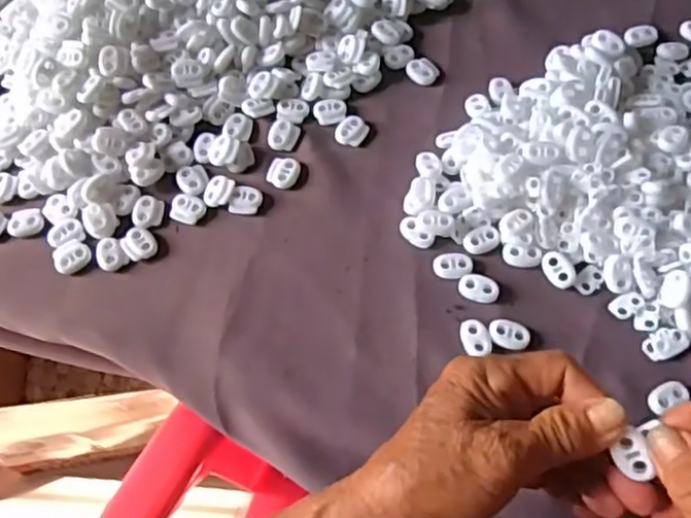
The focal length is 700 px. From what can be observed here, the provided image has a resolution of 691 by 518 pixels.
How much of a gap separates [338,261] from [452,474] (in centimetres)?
17.5

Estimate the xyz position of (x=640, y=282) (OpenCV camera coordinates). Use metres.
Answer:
(0.167, 0.012, 0.409)

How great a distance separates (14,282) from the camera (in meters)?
0.423

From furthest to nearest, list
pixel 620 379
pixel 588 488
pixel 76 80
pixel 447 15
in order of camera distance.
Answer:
1. pixel 447 15
2. pixel 76 80
3. pixel 620 379
4. pixel 588 488

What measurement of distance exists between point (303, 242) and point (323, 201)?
0.032 meters

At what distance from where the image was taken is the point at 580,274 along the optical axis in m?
0.418

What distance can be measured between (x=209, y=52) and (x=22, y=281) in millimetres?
196

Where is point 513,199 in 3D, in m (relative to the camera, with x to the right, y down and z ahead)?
(0.099, -0.036, 0.420)

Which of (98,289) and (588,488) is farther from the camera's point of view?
(98,289)

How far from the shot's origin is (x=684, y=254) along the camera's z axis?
1.341 ft

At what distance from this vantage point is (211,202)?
1.437ft

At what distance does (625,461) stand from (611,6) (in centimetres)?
34.7

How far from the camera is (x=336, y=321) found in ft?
1.332

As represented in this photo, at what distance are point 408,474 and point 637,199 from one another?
238 mm

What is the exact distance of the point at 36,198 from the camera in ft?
1.457

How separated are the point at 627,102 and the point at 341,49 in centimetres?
19.1

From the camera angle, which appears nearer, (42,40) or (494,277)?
(494,277)

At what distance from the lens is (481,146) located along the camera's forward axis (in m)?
0.430

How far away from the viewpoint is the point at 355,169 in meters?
0.451

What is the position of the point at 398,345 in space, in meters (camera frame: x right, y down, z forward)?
(0.029, 0.048, 0.401)

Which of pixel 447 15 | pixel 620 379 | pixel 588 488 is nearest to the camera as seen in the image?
pixel 588 488

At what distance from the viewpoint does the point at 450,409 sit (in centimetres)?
29.3
